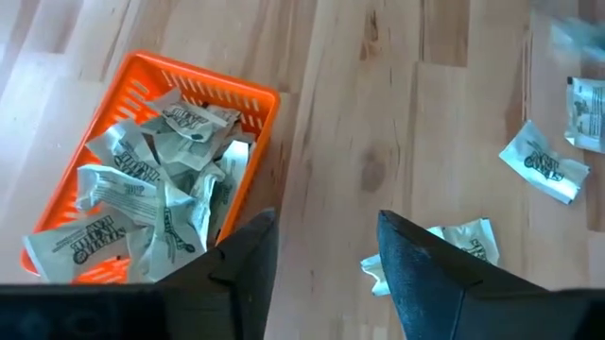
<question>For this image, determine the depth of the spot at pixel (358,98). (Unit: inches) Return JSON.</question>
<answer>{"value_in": 9.9}</answer>
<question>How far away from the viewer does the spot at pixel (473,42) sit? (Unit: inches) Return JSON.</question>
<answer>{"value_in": 10.1}</answer>
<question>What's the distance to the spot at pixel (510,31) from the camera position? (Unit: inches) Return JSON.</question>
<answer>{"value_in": 10.1}</answer>
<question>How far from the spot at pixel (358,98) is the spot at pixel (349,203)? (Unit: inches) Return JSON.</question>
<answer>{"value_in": 3.4}</answer>
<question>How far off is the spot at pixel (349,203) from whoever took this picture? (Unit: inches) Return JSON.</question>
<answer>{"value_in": 9.2}</answer>
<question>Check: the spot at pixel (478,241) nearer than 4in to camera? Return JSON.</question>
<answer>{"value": false}</answer>
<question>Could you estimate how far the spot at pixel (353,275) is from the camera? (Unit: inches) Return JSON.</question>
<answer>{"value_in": 8.7}</answer>
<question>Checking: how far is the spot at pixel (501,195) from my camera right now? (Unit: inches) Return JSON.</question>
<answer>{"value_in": 9.0}</answer>
